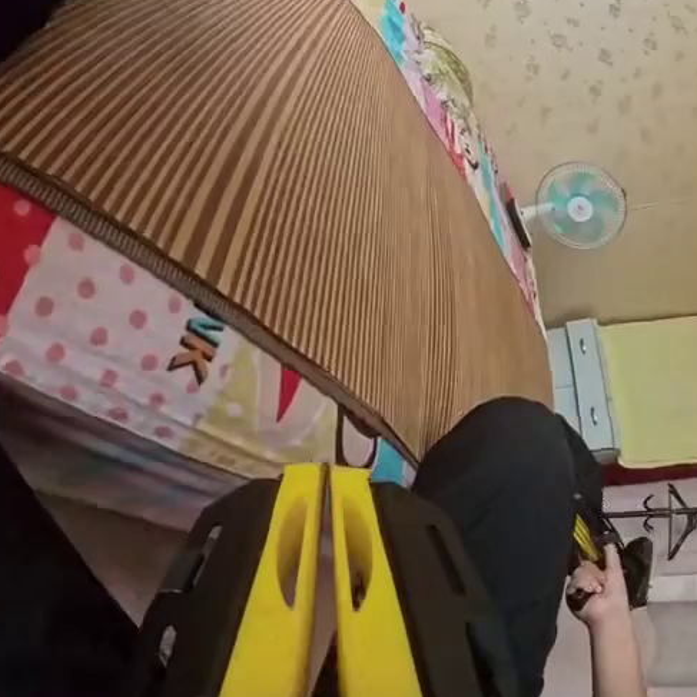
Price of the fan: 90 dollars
**Question:** Between the spot at pixel (60, 212) and the spot at pixel (285, 422), how much farther out is the latter?
**Answer:** ~4.2 inches

**Question:** Ranking the striped brown mat seen at (242, 135) and the bed seen at (110, 318) by distance from the camera, which comes out farther?
**Answer:** the striped brown mat

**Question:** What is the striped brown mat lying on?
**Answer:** A bed with a colorful printed cover

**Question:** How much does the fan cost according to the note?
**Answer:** 90 dollars

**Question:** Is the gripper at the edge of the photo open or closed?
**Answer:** The gripper looks closed or nearly closed.

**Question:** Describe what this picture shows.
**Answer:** A black and yellow gripper is in front of a bed covered with a striped brown mat over a colorful printed sheet, with a fan, drawers and a person's hand also in view.

